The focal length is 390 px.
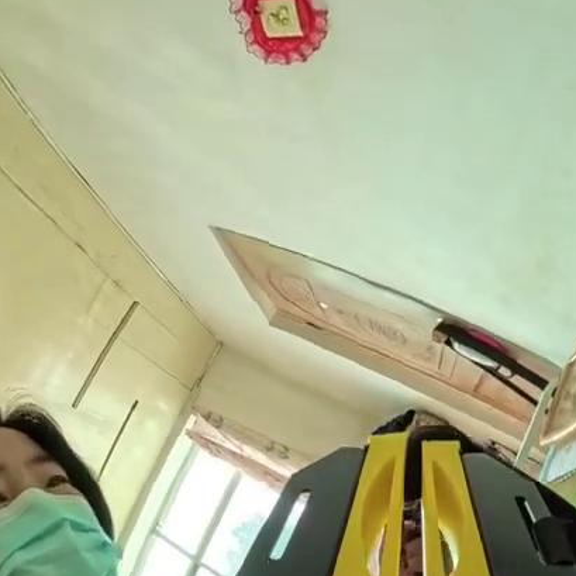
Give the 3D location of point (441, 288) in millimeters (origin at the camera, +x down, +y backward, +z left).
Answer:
(-19, -1257, -496)

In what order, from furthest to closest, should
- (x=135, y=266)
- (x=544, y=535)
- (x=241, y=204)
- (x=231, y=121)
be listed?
(x=135, y=266), (x=241, y=204), (x=231, y=121), (x=544, y=535)

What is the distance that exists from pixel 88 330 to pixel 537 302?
96.06 inches

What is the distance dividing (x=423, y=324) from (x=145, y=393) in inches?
91.81

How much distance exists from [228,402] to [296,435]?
2.362ft

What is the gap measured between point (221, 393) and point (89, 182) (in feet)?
7.065

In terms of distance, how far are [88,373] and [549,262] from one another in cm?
263.1

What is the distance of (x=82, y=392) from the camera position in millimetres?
2482

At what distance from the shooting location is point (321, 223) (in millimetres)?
1349

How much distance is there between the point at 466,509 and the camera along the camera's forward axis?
0.230 feet

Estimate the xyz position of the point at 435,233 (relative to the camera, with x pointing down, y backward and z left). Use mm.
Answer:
(-169, -1067, -393)

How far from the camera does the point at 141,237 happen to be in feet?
7.985

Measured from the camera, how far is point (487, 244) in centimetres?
96.9

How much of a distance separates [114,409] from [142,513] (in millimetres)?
1165

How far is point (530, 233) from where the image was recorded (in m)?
0.847

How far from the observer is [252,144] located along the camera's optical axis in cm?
117.8

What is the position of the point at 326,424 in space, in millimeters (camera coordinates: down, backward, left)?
(1098, -3092, -293)

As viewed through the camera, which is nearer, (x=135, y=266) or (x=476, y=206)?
(x=476, y=206)

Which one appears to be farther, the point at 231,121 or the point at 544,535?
the point at 231,121

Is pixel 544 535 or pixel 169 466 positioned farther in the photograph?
pixel 169 466

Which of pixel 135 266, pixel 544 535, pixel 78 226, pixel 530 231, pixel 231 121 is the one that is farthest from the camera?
pixel 135 266

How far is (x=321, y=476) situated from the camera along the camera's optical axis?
91 millimetres

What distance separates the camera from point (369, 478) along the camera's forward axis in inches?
3.46
